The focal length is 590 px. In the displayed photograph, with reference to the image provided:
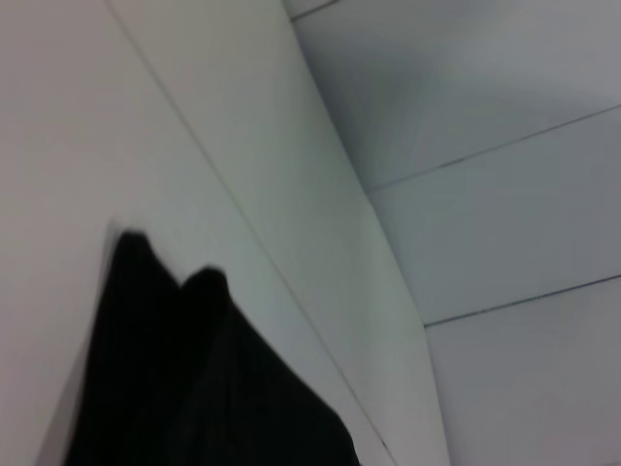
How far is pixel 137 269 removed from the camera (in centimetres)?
29.9

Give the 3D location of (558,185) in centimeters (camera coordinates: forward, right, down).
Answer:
(113.2, 48.3, -9.7)

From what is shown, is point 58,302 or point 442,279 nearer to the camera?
point 58,302

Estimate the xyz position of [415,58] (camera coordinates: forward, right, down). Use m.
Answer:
(1.013, 0.191, -0.304)

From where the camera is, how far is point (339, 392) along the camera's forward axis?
574 millimetres

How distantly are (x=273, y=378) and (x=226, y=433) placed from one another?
0.09 m

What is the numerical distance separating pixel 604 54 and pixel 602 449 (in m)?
0.67

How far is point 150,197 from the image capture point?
340 millimetres

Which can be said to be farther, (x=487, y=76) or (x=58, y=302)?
(x=487, y=76)

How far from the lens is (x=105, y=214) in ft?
0.96

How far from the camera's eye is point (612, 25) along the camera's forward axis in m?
0.97

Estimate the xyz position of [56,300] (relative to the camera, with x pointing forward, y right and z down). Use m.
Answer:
(0.241, -0.100, 0.026)

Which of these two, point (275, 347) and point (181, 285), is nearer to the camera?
point (181, 285)

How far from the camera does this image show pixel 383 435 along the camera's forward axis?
2.278 ft

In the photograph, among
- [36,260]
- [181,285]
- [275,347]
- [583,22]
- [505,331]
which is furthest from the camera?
[505,331]

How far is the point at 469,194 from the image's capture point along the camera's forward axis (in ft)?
3.78

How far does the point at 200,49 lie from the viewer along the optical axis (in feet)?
1.66

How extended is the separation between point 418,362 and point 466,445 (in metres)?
0.18

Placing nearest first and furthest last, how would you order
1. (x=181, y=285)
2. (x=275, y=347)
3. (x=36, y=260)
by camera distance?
1. (x=36, y=260)
2. (x=181, y=285)
3. (x=275, y=347)

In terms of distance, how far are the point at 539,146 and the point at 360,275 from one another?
0.48 metres

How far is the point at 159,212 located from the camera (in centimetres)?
34.5

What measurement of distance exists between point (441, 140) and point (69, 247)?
3.036ft

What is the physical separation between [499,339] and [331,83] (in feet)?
2.05
